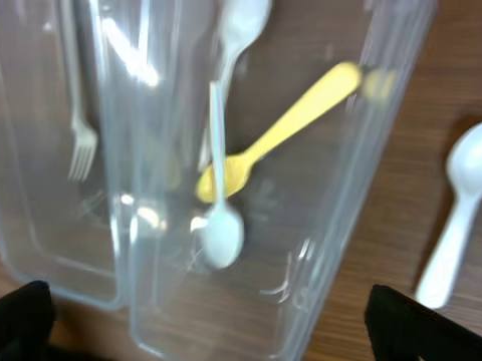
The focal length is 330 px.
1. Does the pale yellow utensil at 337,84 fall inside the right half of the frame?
Yes
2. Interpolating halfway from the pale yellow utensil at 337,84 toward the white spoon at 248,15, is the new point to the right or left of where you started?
Left
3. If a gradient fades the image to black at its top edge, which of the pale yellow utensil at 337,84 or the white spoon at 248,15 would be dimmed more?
The white spoon
